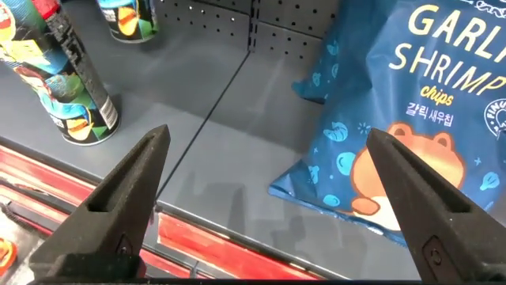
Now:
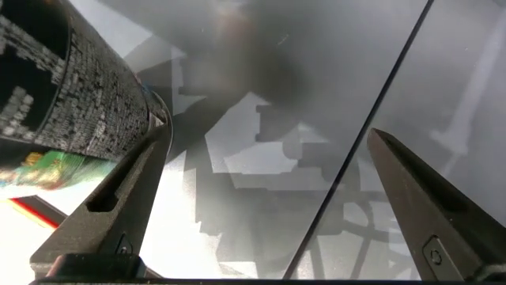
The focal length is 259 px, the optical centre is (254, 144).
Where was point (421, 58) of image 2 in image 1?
[246, 79]
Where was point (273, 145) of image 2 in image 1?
[172, 118]
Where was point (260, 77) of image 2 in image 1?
[167, 93]
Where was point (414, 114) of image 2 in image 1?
[244, 100]
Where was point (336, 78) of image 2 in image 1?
[204, 90]
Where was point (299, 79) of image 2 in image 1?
[186, 92]
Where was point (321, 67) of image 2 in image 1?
[197, 87]
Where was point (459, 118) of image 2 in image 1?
[266, 99]
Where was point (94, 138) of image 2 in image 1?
[88, 82]
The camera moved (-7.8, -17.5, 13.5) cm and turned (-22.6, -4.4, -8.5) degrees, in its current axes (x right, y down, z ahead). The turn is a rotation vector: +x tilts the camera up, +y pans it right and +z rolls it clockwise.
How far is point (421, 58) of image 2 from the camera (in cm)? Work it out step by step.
Same point in image 1: (246, 79)
Lens distortion: small
With the camera's turn undone = (246, 79) rotated by (22.6, 4.4, 8.5) degrees = (287, -48)
Parallax in x = 287 − 421 = -134 px
Pixels from centre = 287 − 254 = 33 px
Depth = (focal length × move right − pixels from centre × move ahead) ÷ parallax = (259 × (-7.8) − 33 × 13.5) ÷ (-134) = (-2020.2 − 445.5) ÷ (-134) = -2465.7 ÷ (-134) = 18.4 cm
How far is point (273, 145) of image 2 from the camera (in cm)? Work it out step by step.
Same point in image 1: (172, 118)
Lens distortion: small
With the camera's turn undone = (172, 118) rotated by (22.6, 4.4, 8.5) degrees = (197, -6)
Parallax in y = -6 − 145 = -151 px
Pixels from centre = -6 − 144 = -150 px
Depth = (focal length × move down − pixels from centre × move ahead) ÷ parallax = (259 × (-17.5) − (-150) × 13.5) ÷ (-151) = (-4532.5 − (-2025)) ÷ (-151) = -2507.5 ÷ (-151) = 16.6 cm
